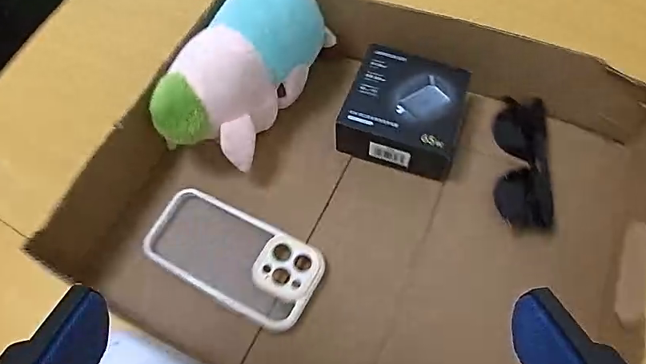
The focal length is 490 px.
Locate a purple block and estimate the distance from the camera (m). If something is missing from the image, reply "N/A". N/A
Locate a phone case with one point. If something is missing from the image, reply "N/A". 229,255
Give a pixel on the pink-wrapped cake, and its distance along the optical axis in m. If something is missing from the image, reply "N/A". N/A
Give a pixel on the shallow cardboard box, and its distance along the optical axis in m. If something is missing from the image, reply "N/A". 633,259, 0.296 m
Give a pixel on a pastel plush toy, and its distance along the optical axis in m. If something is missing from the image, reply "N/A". 237,66, 0.398 m
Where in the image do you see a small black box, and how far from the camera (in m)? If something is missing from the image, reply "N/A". 401,111, 0.414 m
